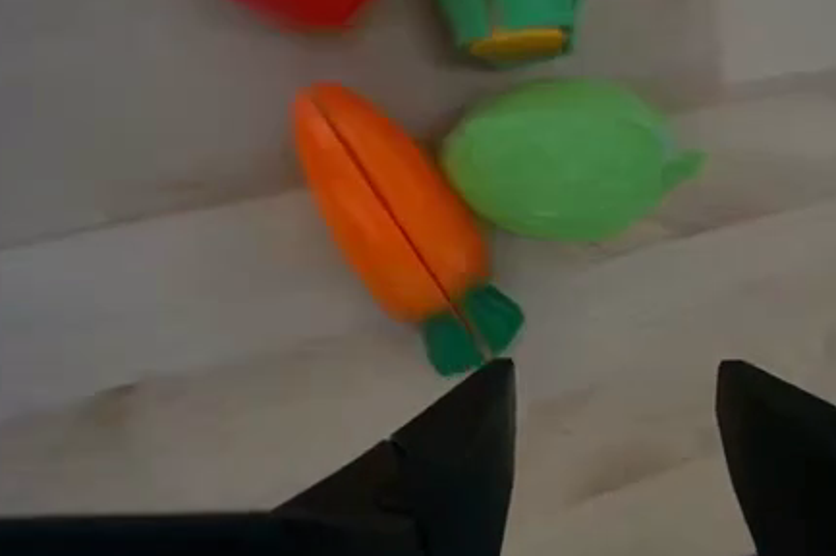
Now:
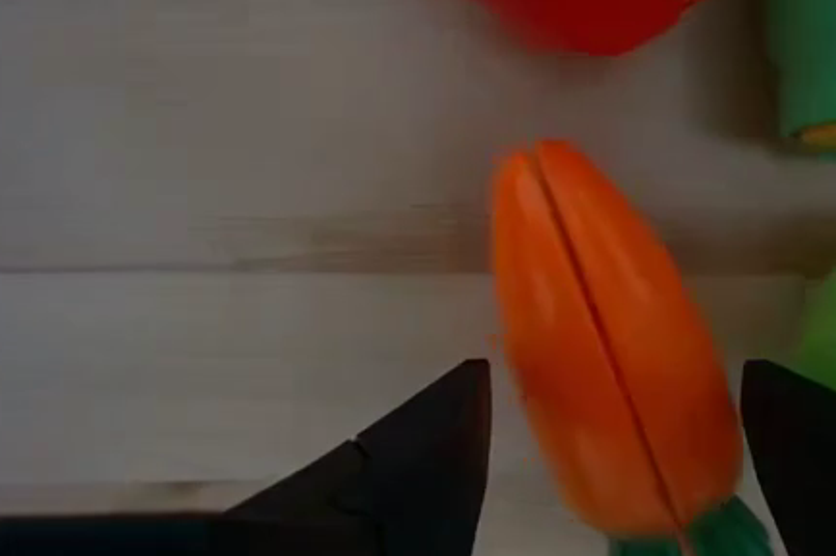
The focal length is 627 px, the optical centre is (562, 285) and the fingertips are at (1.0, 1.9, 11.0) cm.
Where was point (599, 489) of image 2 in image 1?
[402, 294]
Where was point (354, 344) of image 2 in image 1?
[221, 257]
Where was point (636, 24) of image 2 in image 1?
[347, 4]
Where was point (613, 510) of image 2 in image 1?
[413, 304]
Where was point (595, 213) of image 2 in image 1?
[359, 123]
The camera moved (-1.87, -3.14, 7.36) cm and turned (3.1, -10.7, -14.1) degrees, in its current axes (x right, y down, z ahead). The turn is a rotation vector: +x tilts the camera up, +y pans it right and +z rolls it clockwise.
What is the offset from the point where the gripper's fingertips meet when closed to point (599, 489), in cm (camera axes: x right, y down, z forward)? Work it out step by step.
Same point in image 1: (402, 294)
Lens distortion: small
With the camera's turn undone = (402, 294) rotated by (-3.1, 10.7, 14.1) degrees = (520, 303)
Shift in y = 303 - 489 = -186 px
Pixels from centre = 303 - 285 = 18 px
Depth = (focal length × move down - pixels from centre × move ahead) / shift = (627 × (-3.14) - 18 × 7.36) / (-186) = (-1968.78 - 132.48) / (-186) = -2101.26 / (-186) = 11.3 cm
Right of the camera = (x - centre x) × depth / focal length = (599 - 562) × 11.3 / 627 = 0.7 cm
Down from the camera = (y - centre y) × depth / focal length = (489 - 285) × 11.3 / 627 = 3.7 cm
Offset = (right, down, depth) - fingertips = (0.7, 3.7, 11.3) - (1.0, 1.9, 11.0) = (-0.3, 1.8, 0.3) cm
Between the fingers? maybe
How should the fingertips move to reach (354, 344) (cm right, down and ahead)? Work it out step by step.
Same point in image 1: (221, 257)
Lens distortion: small
With the camera's turn undone = (221, 257) rotated by (-3.1, 10.7, 14.1) degrees = (372, 229)
Shift in y = 229 - 344 = -115 px
Pixels from centre = 229 - 285 = -56 px
Depth = (focal length × move down - pixels from centre × move ahead) / shift = (627 × (-3.14) - (-56) × 7.36) / (-115) = (-1968.78 - (-412.16)) / (-115) = -1556.62 / (-115) = 13.5 cm
Right of the camera = (x - centre x) × depth / focal length = (354 - 562) × 13.5 / 627 = -4.5 cm
Down from the camera = (y - centre y) × depth / focal length = (344 - 285) × 13.5 / 627 = 1.3 cm
Offset = (right, down, depth) - fingertips = (-4.5, 1.3, 13.5) - (1.0, 1.9, 11.0) = (-5.5, -0.6, 2.5) cm
Between the fingers? no
